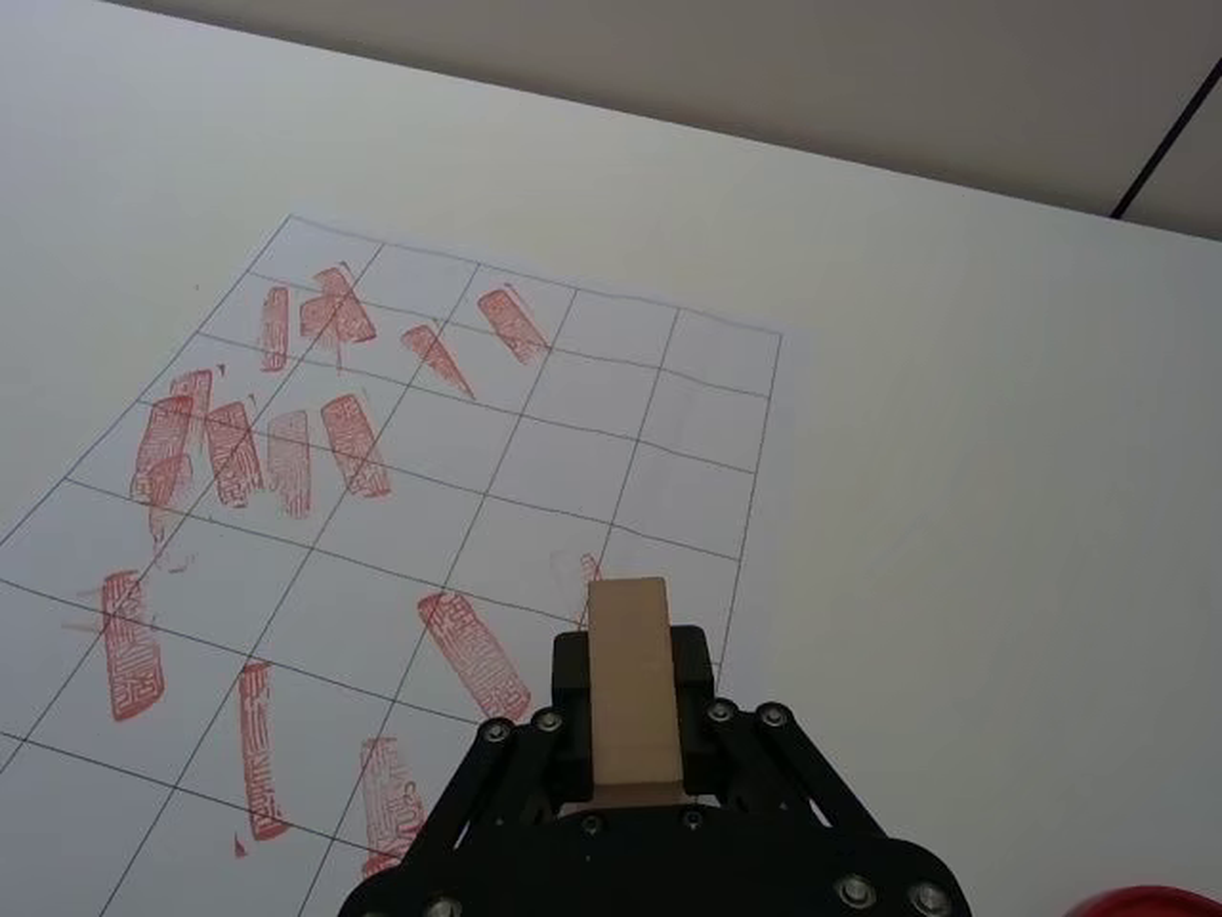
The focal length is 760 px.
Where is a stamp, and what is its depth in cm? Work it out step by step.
Position in the image: (461, 635)
Endpoints: (455, 668), (496, 640)
Size in the image = √((496 − 455)² + (668 − 640)²) = 50 px
Physical size ≈ 1.3 cm
Depth = focal length × physical size ÷ size in the image = 760 × 1.3 ÷ 50 = 19.8 cm
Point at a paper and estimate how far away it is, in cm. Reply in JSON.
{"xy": [319, 554], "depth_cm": 21.4}
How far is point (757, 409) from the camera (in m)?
0.258
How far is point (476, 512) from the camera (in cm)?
22.5
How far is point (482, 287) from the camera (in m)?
0.282
